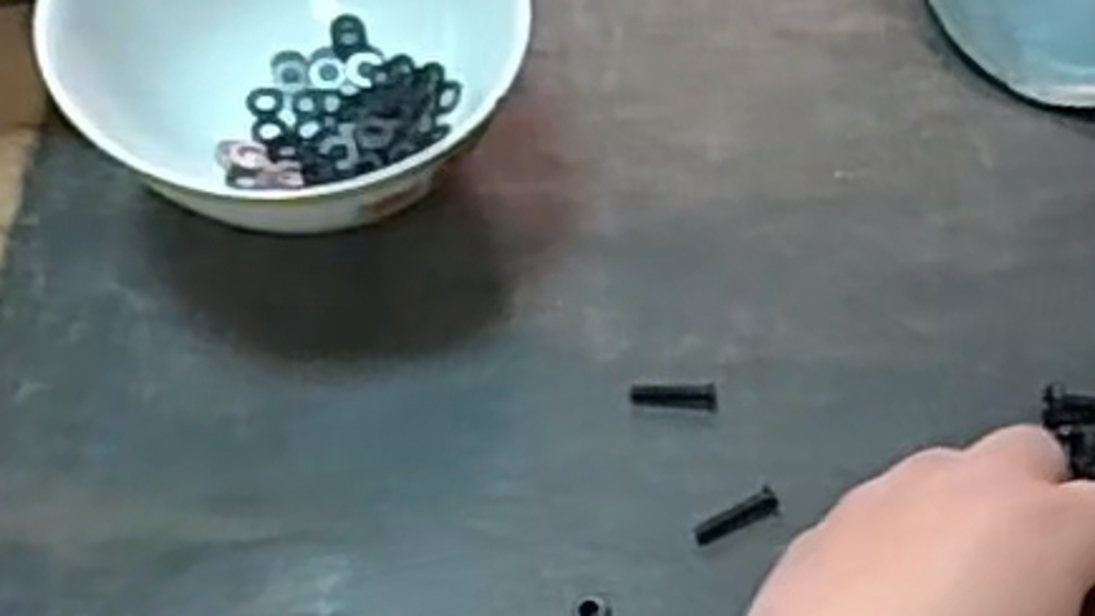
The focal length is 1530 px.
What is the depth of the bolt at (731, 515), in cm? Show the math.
Endpoints: (692, 536), (779, 498)
Actual size ≈ 2.6 cm
Size in pixels = √((779 - 692)² + (536 - 498)²) = 95 px
Depth = focal length × actual size / size in pixels = 1530 × 2.6 / 95 = 41.9 cm
